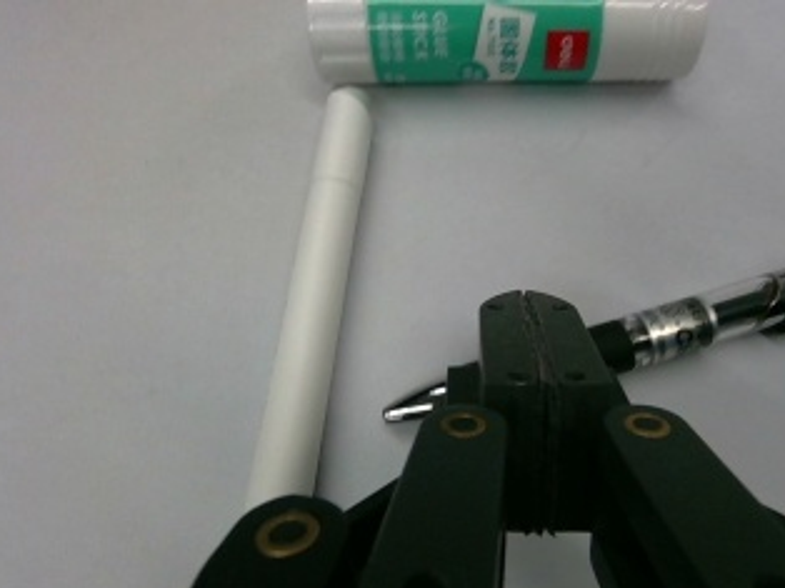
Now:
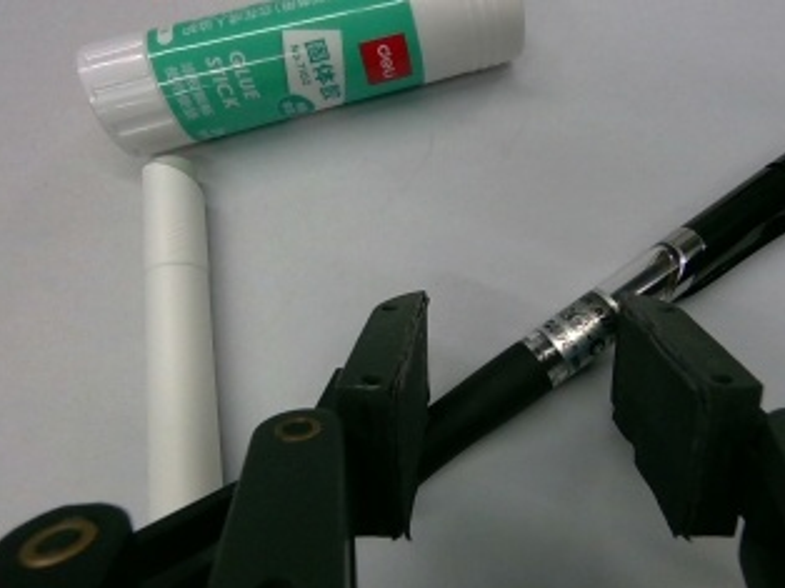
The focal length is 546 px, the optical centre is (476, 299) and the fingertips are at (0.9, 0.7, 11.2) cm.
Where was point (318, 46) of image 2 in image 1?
[512, 24]
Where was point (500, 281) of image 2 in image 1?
[611, 273]
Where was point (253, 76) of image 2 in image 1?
[448, 37]
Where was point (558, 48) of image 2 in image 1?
[721, 80]
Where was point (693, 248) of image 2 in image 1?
out of view
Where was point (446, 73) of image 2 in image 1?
[612, 77]
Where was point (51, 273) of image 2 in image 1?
[230, 163]
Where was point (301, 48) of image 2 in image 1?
[496, 22]
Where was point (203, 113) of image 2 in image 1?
[395, 59]
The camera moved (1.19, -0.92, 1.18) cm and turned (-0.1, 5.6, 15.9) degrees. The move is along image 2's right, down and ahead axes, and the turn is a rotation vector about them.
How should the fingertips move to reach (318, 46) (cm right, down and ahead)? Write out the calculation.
In image 1: (512, 24)
Lens distortion: small
Corrected for the turn = (512, 24) rotated by (0.1, -5.6, -15.9) degrees = (382, 29)
Parallax in x = 382 - 318 = 64 px
Pixels from centre = 382 - 476 = -94 px
Depth = (focal length · move right - pixels from centre · move ahead) / parallax = (546 · 1.19 - (-94) · 1.18) / 64 = (649.74 - (-110.92)) / 64 = 760.66 / 64 = 11.9 cm
Right of the camera = (x - centre x) · depth / focal length = (318 - 476) · 11.9 / 546 = -3.4 cm
Down from the camera = (y - centre y) · depth / focal length = (46 - 299) · 11.9 / 546 = -5.5 cm
Offset = (right, down, depth) - fingertips = (-3.4, -5.5, 11.9) - (0.9, 0.7, 11.2) = (-4.3, -6.2, 0.7) cm
Would closing now pinch that exact spot? no
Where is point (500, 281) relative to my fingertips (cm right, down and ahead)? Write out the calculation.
In image 1: (611, 273)
Lens distortion: small
Corrected for the turn = (611, 273) rotated by (0.1, -5.6, -15.9) degrees = (544, 244)
Parallax in x = 544 - 500 = 44 px
Pixels from centre = 544 - 476 = 68 px
Depth = (focal length · move right - pixels from centre · move ahead) / parallax = (546 · 1.19 - 68 · 1.18) / 44 = (649.74 - 80.24) / 44 = 569.5 / 44 = 12.9 cm
Right of the camera = (x - centre x) · depth / focal length = (500 - 476) · 12.9 / 546 = 0.6 cm
Down from the camera = (y - centre y) · depth / focal length = (281 - 299) · 12.9 / 546 = -0.4 cm
Offset = (right, down, depth) - fingertips = (0.6, -0.4, 12.9) - (0.9, 0.7, 11.2) = (-0.3, -1.1, 1.7) cm
Would closing now pinch that exact spot? no
